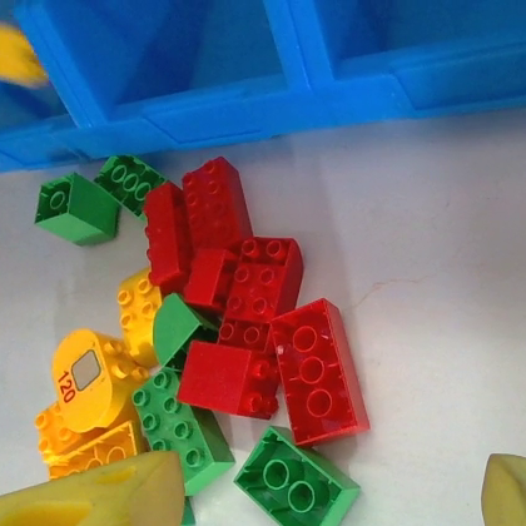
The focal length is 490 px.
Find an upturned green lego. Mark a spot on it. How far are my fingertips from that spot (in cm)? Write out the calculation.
Where the fingertips would meet: pixel (334, 476), depth ≈ 9.4 cm
Upturned green lego: pixel (298, 486), depth ≈ 21.9 cm
Ahead = object depth - fingertip depth = 21.9 - 9.4 = 12.5 cm
Right of the fingertips ≈ -1.4 cm
Down from the fingertips ≈ 4.9 cm
Distance = √(ahead² + right² + down²) = √(12.5² + (-1.4)² + 4.9²) = 13.5 cm
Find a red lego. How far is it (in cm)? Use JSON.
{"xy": [319, 371], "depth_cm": 23.5}
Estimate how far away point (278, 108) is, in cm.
26.1
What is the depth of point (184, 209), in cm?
29.8
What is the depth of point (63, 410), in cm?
27.7
